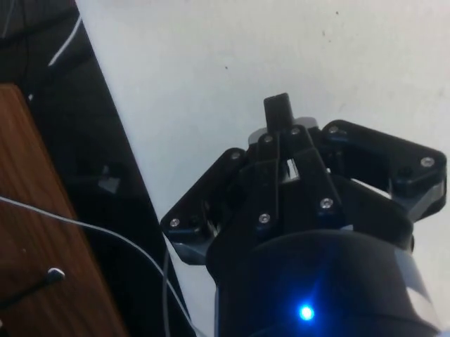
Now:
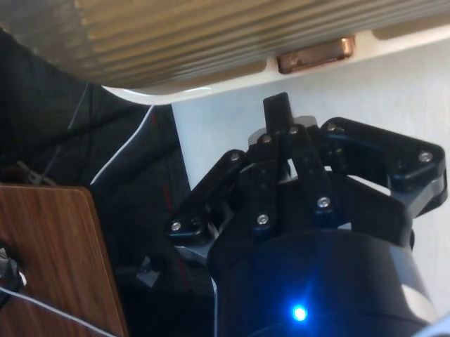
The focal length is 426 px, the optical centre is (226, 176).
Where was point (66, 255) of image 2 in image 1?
[8, 149]
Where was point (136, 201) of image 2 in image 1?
[86, 111]
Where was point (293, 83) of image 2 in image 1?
out of view
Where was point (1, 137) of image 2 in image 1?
out of view
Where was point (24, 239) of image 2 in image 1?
out of view
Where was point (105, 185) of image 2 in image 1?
[34, 83]
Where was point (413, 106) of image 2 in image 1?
out of view
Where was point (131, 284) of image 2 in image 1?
[94, 192]
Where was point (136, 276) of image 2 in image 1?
[97, 184]
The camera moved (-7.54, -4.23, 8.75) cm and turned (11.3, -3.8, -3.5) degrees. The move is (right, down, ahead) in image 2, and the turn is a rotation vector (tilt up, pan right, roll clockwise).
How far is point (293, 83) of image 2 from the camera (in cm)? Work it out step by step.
Same point in image 1: out of view, so can't triangulate
Depth by eye ≈ 39.7 cm
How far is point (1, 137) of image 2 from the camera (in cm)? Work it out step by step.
Same point in image 1: out of view, so can't triangulate
Depth by eye ≈ 164.8 cm
